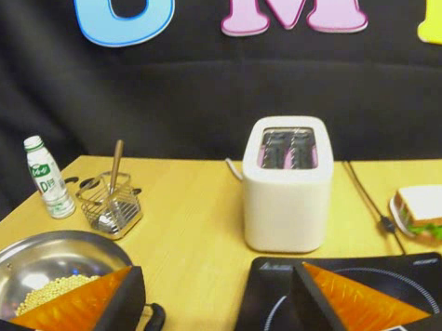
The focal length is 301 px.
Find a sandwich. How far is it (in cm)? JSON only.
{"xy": [429, 209], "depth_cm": 39.2}
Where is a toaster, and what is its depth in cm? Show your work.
Pixel: (286, 182)
Endpoints: (243, 184), (331, 184)
Size in the image = 331 − 243 = 88 px
Real size ≈ 11.8 cm
Depth = focal length × real size / size in the image = 301 × 11.8 / 88 = 40.4 cm
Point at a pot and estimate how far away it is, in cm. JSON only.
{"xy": [49, 271], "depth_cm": 37.4}
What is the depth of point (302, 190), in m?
0.374
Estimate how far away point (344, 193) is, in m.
0.571
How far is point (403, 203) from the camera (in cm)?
44.9
